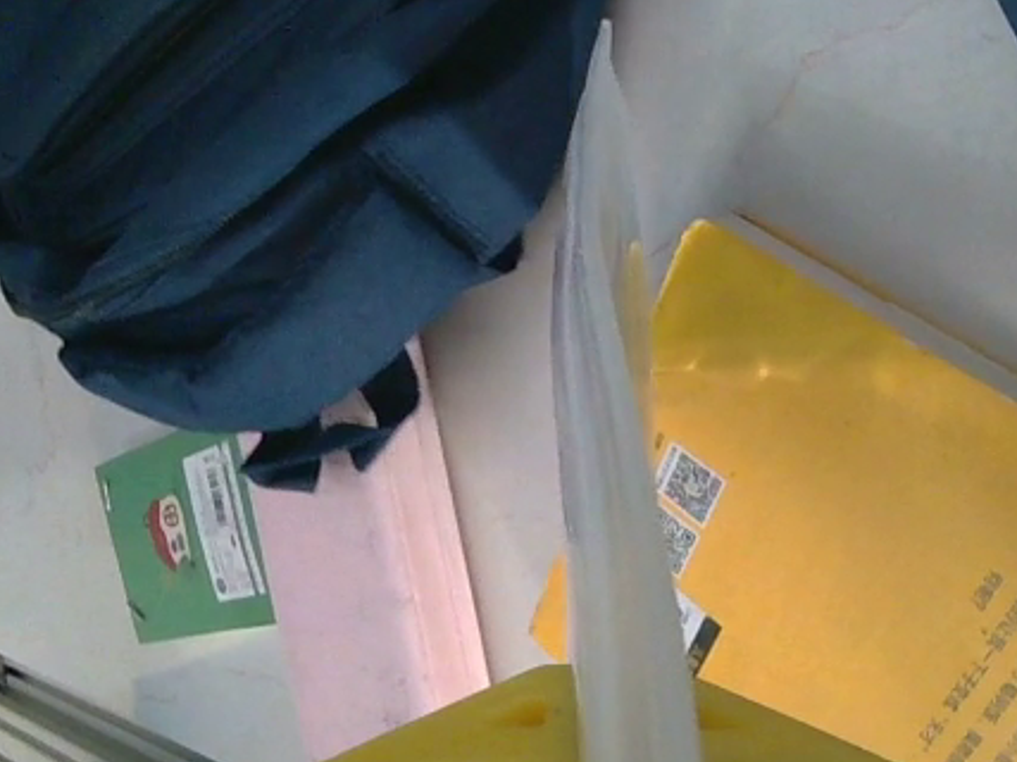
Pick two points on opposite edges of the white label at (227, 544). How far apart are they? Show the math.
Actual span ≈ 6.4 cm
Opposite edges: (204, 451), (241, 599)
Apparent span = sqrt((241 - 204)^2 + (599 - 451)^2) = 153 px
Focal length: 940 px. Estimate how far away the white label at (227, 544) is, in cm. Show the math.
Distance from the camera = focal length * actual span / apparent span = 940 * 6.4 / 153 = 39.3 cm
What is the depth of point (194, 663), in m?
0.460
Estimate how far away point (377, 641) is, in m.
0.306
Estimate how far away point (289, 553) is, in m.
0.334
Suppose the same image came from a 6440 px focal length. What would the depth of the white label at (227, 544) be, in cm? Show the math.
Distance from the camera = focal length * actual span / apparent span = 6440 * 6.4 / 153 = 269.4 cm
